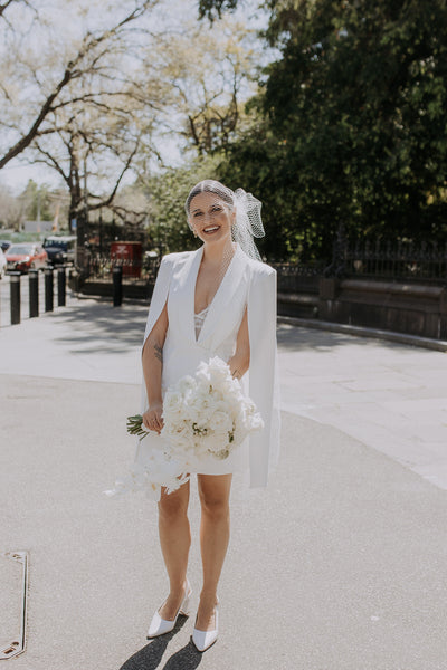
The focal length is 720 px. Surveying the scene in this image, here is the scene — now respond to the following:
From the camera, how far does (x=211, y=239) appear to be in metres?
2.89

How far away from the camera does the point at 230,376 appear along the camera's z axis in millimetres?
2561

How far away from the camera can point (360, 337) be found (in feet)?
41.4

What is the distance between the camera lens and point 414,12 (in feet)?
41.8

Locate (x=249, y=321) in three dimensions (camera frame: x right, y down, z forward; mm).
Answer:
(102, -54, 2807)

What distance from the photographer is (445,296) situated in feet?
37.2

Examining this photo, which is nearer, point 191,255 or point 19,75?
point 191,255

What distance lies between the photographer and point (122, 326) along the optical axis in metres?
14.1

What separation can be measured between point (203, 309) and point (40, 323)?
11977 millimetres

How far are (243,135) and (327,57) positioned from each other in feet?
10.2

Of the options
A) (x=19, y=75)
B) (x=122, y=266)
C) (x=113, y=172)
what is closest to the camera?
(x=122, y=266)

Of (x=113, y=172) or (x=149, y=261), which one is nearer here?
(x=149, y=261)

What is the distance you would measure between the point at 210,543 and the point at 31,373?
6.23m

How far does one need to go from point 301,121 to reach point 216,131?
78.6ft

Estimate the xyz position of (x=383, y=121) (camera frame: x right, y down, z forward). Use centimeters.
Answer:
(306, -408, 1382)

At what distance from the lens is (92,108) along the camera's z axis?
90.8 feet

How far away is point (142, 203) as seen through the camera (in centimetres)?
5297

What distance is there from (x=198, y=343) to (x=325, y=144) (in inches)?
457

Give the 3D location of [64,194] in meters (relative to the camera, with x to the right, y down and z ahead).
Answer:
(-12.75, -11.23, 58.00)

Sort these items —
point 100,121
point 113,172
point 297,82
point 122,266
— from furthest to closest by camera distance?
point 113,172, point 100,121, point 122,266, point 297,82

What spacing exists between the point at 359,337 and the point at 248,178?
4.75 m

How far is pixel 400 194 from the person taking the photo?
49.4 ft
